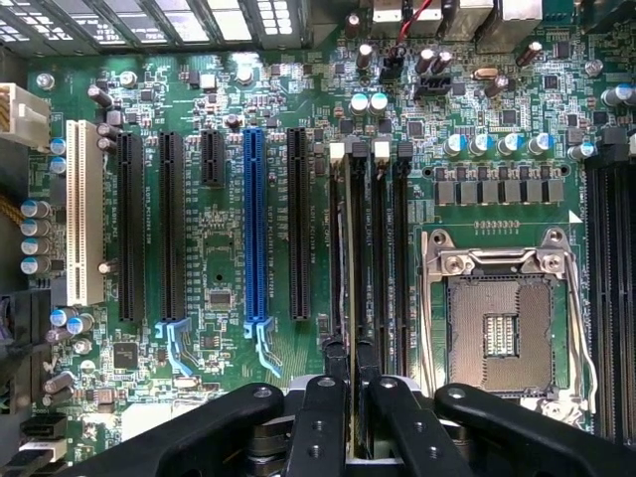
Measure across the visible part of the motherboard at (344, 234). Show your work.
True size ≈ 26.6 cm
Endpoints: (33, 253), (584, 220)
Size in pixels = √((584 - 33)² + (253 - 220)²) = 552 px
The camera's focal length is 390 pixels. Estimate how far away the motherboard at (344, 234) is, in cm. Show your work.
Depth = focal length · true size / size in pixels = 390 · 26.6 / 552 = 18.8 cm
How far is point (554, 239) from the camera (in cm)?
18.8
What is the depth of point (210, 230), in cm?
19.2
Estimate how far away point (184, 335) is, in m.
0.191
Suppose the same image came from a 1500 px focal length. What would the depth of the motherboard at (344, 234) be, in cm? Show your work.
Depth = focal length · true size / size in pixels = 1500 · 26.6 / 552 = 72.3 cm
